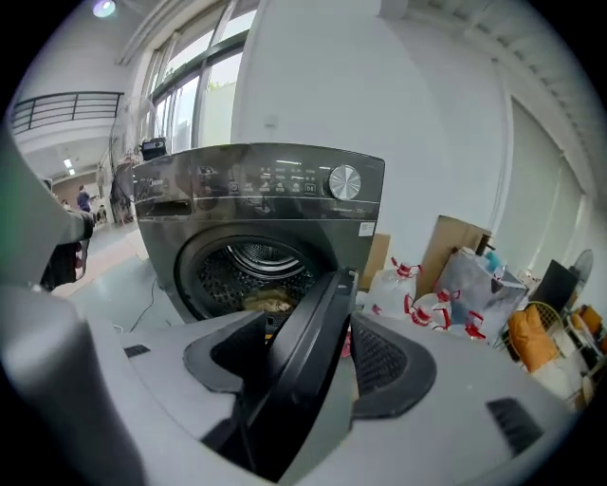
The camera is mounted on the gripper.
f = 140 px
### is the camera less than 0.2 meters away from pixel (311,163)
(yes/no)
No.

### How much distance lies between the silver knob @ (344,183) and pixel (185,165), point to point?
Going straight from the silver knob @ (344,183) to pixel (185,165) covers 0.310 meters.

